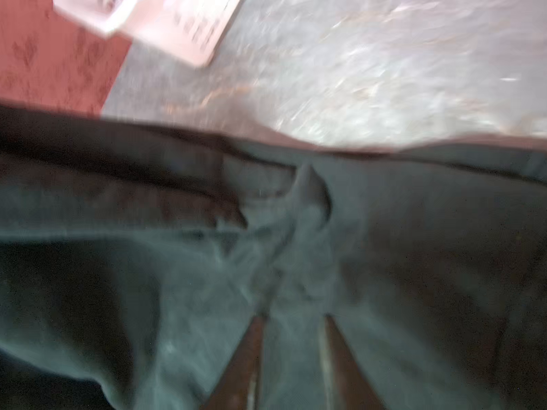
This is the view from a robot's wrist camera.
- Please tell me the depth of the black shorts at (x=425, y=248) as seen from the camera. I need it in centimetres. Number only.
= 12.7
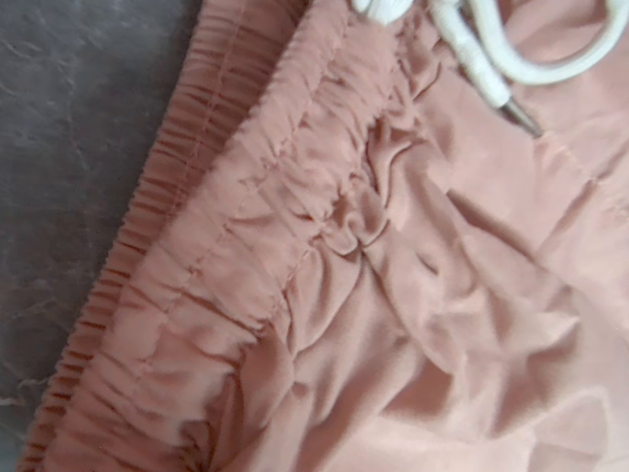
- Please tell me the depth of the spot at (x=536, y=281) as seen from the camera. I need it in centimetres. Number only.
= 16.3
